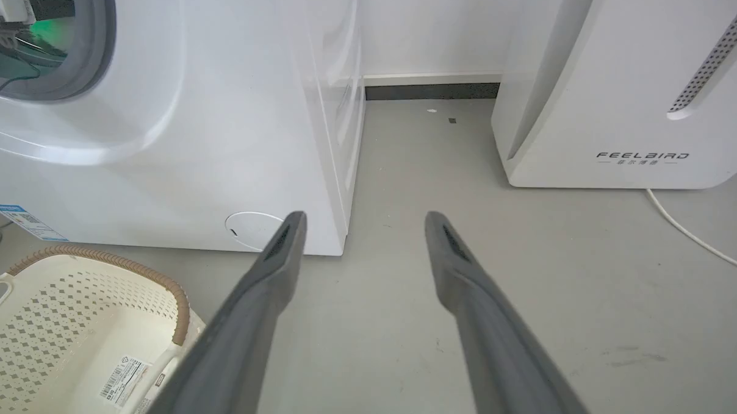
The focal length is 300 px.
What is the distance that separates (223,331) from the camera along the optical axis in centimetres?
6.6

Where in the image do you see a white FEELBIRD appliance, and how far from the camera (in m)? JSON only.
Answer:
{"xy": [611, 78], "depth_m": 0.387}

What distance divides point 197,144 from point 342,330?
314mm

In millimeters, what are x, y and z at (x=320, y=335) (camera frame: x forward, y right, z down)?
(437, -70, 187)

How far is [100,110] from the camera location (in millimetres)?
315

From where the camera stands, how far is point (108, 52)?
0.26 metres

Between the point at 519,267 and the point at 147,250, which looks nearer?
the point at 519,267

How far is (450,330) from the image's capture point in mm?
436

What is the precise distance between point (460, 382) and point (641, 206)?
0.48 m

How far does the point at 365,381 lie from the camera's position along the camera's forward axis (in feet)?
1.30

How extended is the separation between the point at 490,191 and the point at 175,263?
1.987 ft

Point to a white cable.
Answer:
(690, 236)

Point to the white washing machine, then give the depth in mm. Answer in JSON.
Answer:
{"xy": [184, 139], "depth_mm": 312}

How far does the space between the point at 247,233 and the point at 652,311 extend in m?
0.61

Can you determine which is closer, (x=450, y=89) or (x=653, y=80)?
(x=653, y=80)

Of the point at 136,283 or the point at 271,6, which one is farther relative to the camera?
the point at 136,283

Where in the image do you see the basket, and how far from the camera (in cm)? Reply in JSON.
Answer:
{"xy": [63, 304], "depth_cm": 41.2}

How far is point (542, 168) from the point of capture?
53.7 centimetres

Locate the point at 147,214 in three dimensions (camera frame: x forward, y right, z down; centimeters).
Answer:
(43.4, -33.0, 1.1)

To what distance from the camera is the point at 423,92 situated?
0.82 meters

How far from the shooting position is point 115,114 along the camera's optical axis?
1.043ft
